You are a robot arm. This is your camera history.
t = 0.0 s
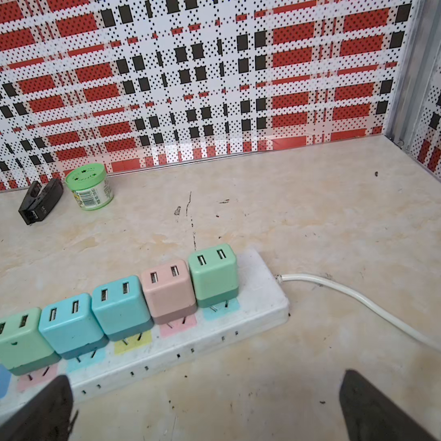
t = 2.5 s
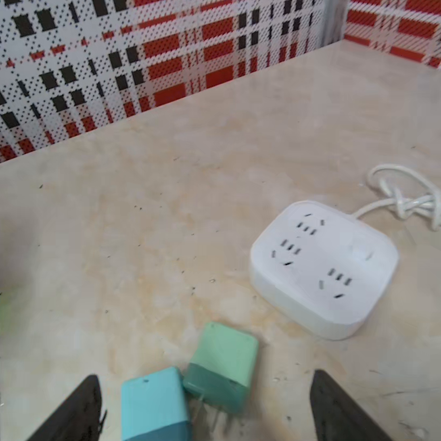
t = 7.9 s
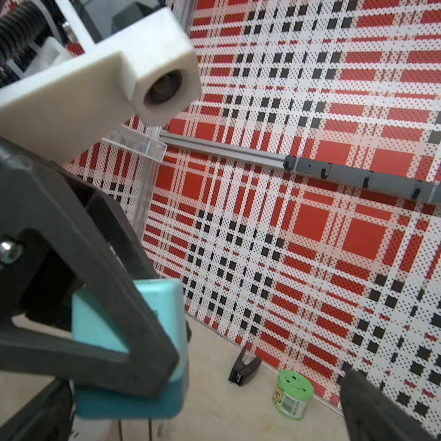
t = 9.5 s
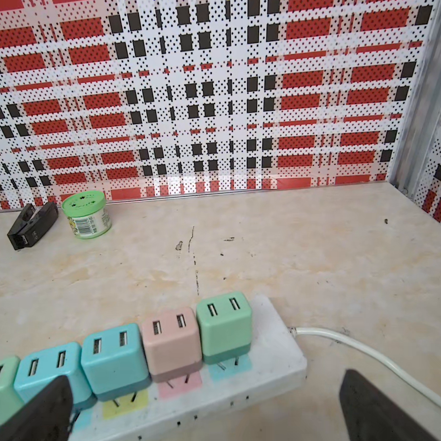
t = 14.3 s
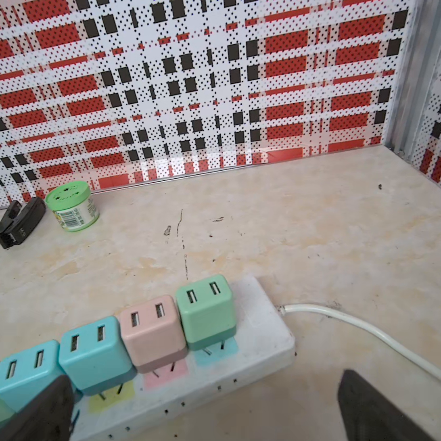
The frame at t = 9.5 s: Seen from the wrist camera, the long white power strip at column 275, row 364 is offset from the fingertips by 6.0 centimetres to the right.
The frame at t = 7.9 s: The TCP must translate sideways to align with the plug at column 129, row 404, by 2.5 centimetres to the left.
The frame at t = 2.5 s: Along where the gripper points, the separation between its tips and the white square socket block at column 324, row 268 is 11.4 centimetres.
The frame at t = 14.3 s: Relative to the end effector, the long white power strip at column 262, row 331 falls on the right.
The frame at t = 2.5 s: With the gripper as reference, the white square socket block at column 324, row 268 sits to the right.
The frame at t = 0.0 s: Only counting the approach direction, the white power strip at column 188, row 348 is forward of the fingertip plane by 10.8 centimetres.
